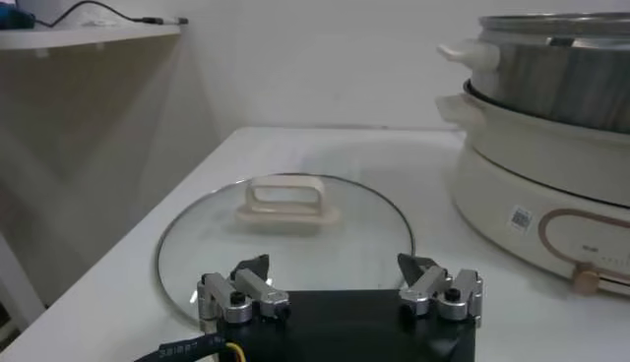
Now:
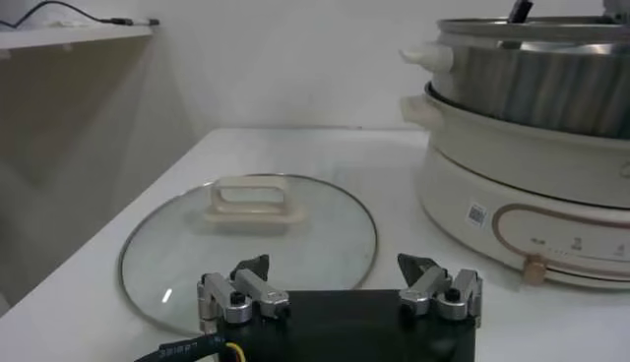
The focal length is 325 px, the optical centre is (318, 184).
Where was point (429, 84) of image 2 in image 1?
[468, 82]
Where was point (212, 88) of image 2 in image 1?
[238, 86]
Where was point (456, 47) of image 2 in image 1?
[502, 45]
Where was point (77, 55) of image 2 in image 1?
[108, 54]
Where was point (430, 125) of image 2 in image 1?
[470, 125]
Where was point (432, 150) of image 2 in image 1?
[470, 150]
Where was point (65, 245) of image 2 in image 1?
[92, 239]
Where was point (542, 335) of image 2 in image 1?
[597, 349]
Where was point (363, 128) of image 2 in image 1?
[389, 128]
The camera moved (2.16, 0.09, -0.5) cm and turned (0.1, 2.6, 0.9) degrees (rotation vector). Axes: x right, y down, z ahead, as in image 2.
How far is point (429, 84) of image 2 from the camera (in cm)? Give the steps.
In image 1: (468, 82)
Lens distortion: small
With the camera's turn undone = (468, 82) rotated by (-0.1, -2.6, -0.9) degrees = (449, 82)
Disparity in x = 449 − 429 = 20 px
Pixels from centre = 449 − 318 = 131 px
Depth = (focal length × move right − pixels from centre × move ahead) ÷ disparity = (325 × 2.16 − 131 × (-0.5)) ÷ 20 = (702 − (-65.5)) ÷ 20 = 767.5 ÷ 20 = 38.4 cm
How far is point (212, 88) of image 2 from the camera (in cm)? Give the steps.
In image 1: (238, 86)
Lens distortion: small
With the camera's turn undone = (238, 86) rotated by (-0.1, -2.6, -0.9) degrees = (221, 87)
Disparity in x = 221 − 212 = 9 px, too small to triangulate
Depth by eye ≈ 68.5 cm
